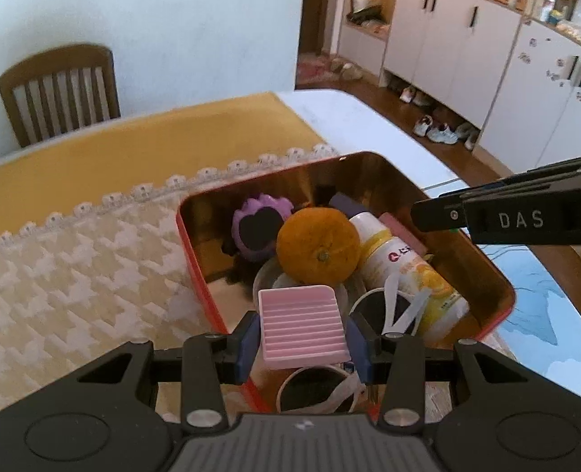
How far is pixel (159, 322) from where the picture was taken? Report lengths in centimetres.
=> 23.1
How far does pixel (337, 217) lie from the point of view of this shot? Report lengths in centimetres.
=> 20.7
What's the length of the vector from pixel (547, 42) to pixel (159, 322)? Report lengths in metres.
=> 1.955
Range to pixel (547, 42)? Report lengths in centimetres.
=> 111.4
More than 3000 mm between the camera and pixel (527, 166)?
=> no
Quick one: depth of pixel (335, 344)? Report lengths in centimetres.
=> 14.5
